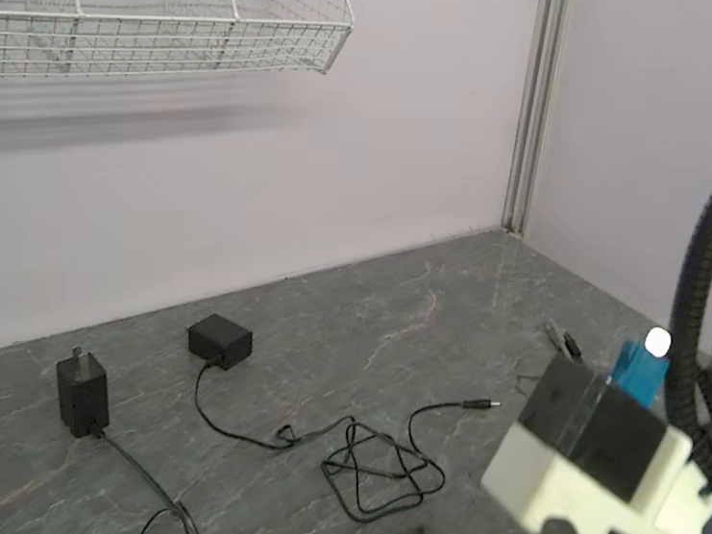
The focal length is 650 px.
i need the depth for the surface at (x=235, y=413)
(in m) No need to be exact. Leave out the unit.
0.61
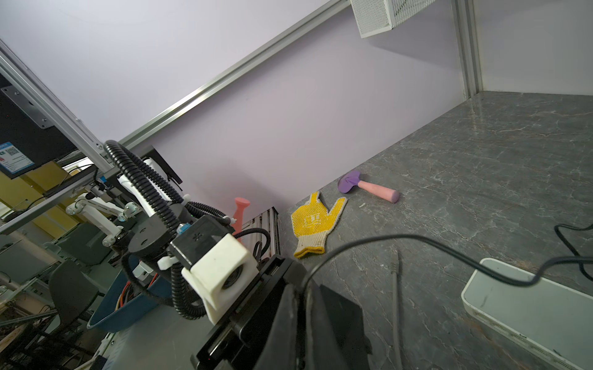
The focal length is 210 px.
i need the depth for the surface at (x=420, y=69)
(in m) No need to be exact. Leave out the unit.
0.62
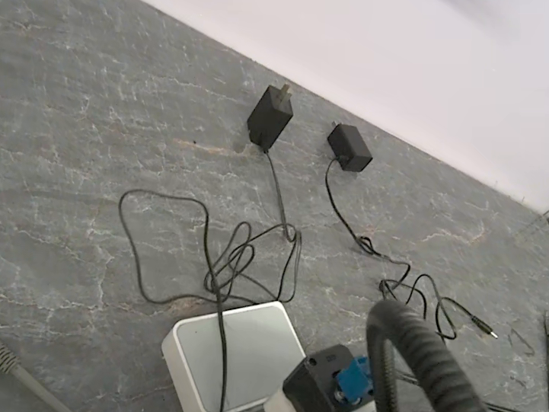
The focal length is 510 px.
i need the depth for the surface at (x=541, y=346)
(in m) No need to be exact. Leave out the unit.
0.65
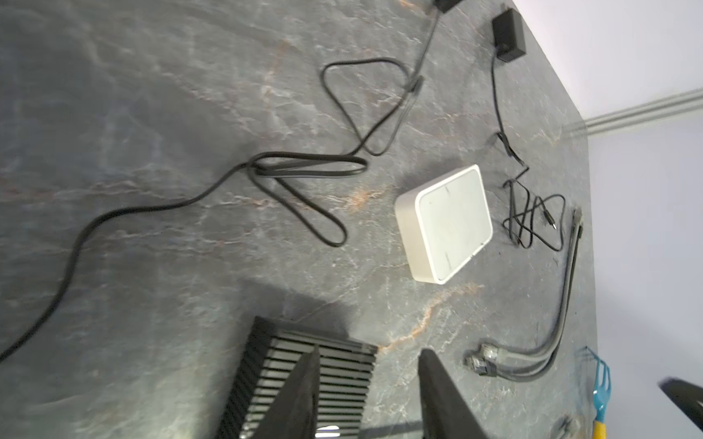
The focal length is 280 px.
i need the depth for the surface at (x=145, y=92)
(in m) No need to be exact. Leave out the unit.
0.12
